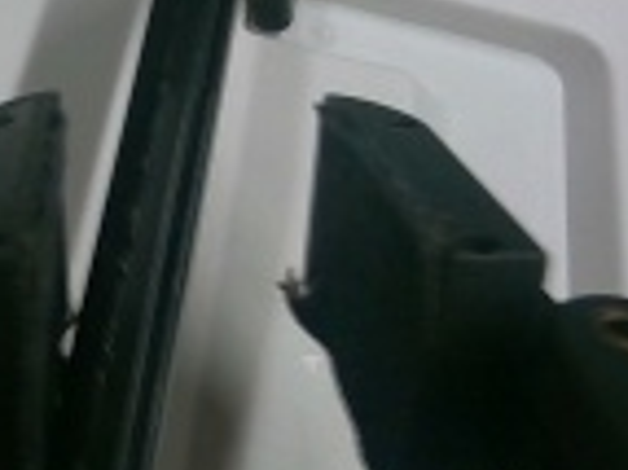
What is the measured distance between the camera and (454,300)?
80 millimetres

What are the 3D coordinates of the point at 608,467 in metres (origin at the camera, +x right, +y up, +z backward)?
(0.018, -0.015, -0.067)

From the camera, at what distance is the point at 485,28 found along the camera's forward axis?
18.3 cm

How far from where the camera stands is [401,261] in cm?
8.5

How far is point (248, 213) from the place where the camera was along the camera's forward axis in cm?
14.5

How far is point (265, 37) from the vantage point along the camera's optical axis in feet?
0.542

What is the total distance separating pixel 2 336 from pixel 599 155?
130mm

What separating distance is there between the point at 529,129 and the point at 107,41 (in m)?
0.077

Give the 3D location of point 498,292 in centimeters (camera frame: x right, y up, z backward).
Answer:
(1.4, -0.4, -8.0)

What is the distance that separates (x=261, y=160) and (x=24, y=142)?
65 millimetres

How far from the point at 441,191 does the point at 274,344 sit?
0.051 metres

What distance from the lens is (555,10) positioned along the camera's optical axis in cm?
18.6

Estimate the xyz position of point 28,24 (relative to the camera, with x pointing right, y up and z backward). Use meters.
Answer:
(-0.047, 0.035, -0.153)

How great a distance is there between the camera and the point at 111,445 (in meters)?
0.078

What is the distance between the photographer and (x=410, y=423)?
0.278ft

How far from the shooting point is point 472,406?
8.5 cm
